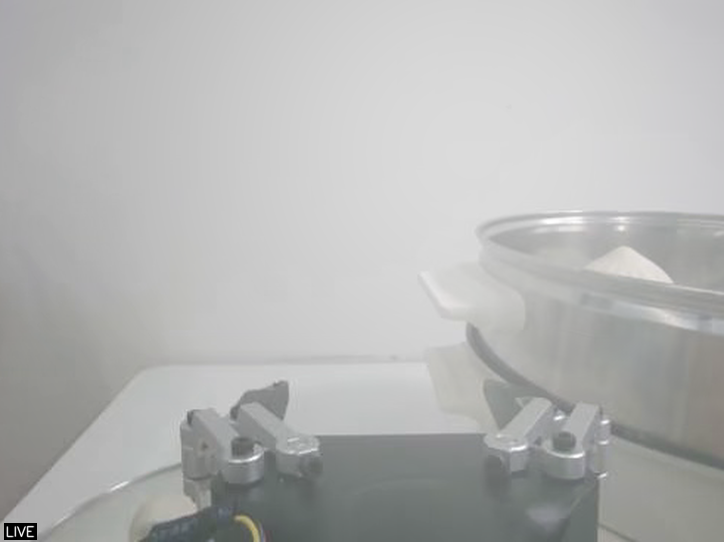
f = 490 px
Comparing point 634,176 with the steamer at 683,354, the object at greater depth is point 634,176.
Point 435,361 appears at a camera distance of 337 millimeters.
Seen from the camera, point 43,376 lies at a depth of 644 millimeters.
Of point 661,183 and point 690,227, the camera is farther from point 661,183.
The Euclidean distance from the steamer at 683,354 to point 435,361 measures 167 millimeters.
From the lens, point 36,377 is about 644 millimeters away.
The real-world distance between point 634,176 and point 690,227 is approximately 219 millimeters.
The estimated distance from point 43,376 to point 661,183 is 838 millimeters.
